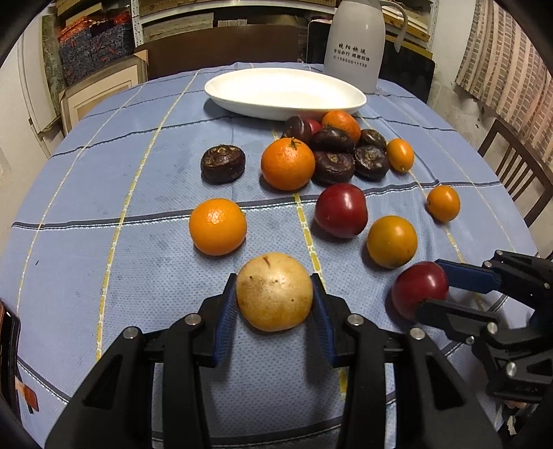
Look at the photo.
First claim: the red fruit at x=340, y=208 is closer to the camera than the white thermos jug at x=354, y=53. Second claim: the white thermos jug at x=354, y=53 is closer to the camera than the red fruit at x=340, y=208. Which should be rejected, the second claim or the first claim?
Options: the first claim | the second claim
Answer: the second claim
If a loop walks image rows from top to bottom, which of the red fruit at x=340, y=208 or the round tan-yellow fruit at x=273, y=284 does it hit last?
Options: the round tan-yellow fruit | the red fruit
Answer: the round tan-yellow fruit
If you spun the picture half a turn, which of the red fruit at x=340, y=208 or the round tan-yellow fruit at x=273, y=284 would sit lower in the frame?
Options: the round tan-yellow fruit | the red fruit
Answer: the red fruit
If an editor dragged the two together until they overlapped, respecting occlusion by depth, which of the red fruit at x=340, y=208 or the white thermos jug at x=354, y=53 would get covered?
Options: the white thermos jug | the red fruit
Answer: the white thermos jug
